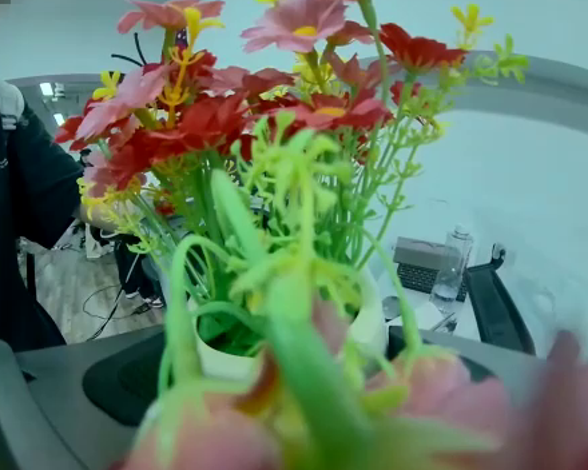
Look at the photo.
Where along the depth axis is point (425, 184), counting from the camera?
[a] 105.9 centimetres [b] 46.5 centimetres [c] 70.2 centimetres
c
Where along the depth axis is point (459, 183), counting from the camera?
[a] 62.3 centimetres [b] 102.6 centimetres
a
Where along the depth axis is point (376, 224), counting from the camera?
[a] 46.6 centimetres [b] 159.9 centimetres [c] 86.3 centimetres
c
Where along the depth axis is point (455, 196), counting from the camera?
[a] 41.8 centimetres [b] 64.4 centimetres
b
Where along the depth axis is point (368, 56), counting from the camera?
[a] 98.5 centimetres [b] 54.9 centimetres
b
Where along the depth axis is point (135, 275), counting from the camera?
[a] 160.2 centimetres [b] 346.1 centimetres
a
